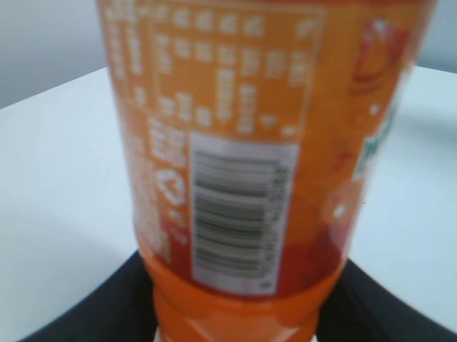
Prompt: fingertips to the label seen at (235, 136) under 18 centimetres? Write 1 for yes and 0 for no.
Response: 1

